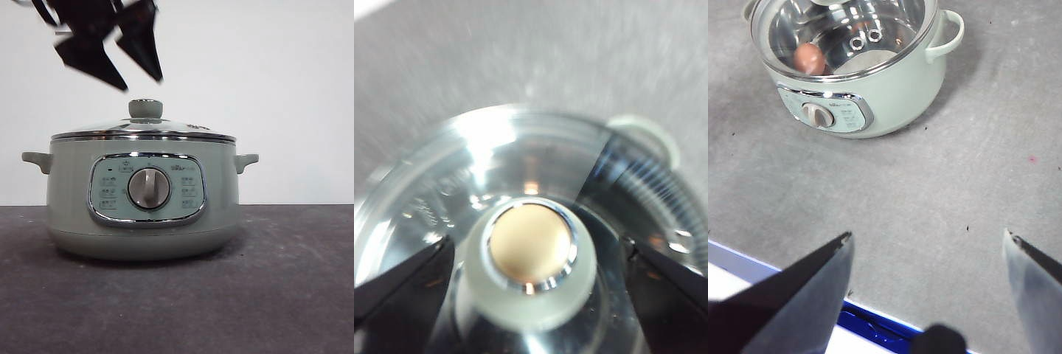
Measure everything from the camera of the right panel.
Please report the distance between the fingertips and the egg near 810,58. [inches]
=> approx 16.0 in
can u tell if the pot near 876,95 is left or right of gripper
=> I'm going with left.
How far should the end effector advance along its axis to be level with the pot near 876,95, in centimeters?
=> Still 28.9 cm.
